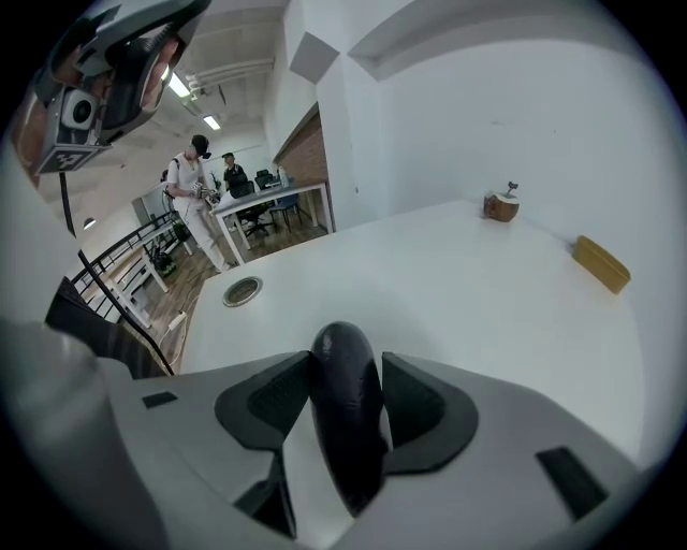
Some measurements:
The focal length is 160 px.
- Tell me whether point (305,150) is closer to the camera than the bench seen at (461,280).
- No
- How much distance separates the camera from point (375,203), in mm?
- Close to 930 mm.
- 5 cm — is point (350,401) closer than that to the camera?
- No
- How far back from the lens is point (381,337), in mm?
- Roughly 150 mm from the viewpoint.
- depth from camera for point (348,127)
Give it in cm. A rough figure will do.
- Approximately 67 cm.
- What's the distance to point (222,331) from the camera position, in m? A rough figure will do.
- About 0.17 m from the camera.
